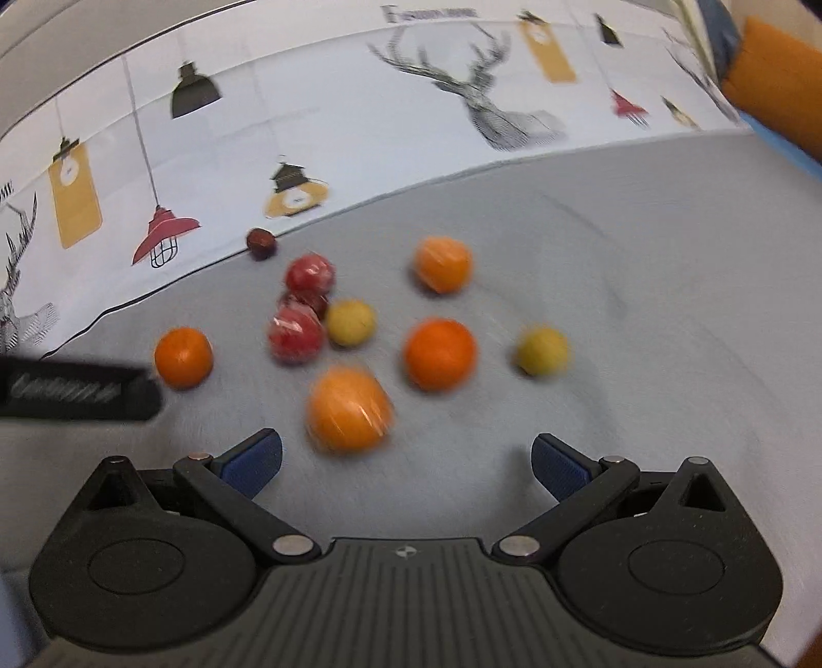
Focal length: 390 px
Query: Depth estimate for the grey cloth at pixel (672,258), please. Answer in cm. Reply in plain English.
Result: In this image, the depth of the grey cloth at pixel (672,258) is roughly 23.8 centimeters.
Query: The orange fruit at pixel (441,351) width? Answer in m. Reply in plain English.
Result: For the orange fruit at pixel (441,351), the width is 0.036 meters.
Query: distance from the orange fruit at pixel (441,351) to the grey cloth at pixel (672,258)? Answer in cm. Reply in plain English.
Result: The estimated distance from the grey cloth at pixel (672,258) to the orange fruit at pixel (441,351) is 20.6 centimeters.
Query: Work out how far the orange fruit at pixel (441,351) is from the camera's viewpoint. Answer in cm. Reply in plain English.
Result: The camera is separated from the orange fruit at pixel (441,351) by 18.3 centimeters.
